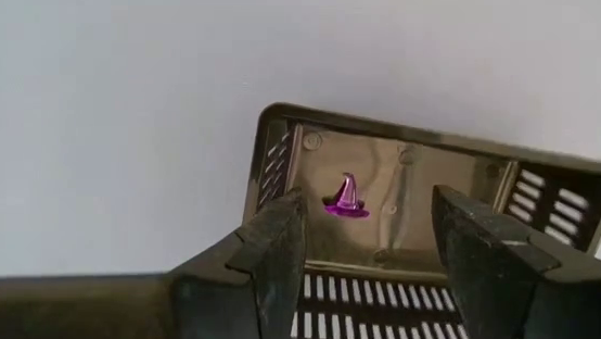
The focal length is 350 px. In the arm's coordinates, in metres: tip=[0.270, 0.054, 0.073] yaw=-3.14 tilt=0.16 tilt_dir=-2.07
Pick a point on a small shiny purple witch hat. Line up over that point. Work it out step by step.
Small shiny purple witch hat: at (345, 198)
Where the gripper would land: (345, 154)
Gap right in the picture: about 0.000 m
Gap up in the picture: about -0.023 m
Picture right, in the arm's axes = (cos(yaw), sin(yaw)) = (cos(-3.14), sin(-3.14)) = (-1.000, -0.002)
Picture up, in the arm's axes = (-sin(yaw), cos(yaw)) = (0.002, -1.000)
Move = gap right * picture right + gap up * picture up = 0.000 * (-1.000, -0.002) + (-0.023) * (0.002, -1.000) = (0.000, 0.023) m
Goal = tip + move = (0.270, 0.054) + (0.000, 0.023) = (0.270, 0.077) m
Length of the move = sqrt(0.000^2 + 0.023^2) = 0.023 m
Lined up before moving (within 0.02 m)? 0.023 >= 0.02, so no
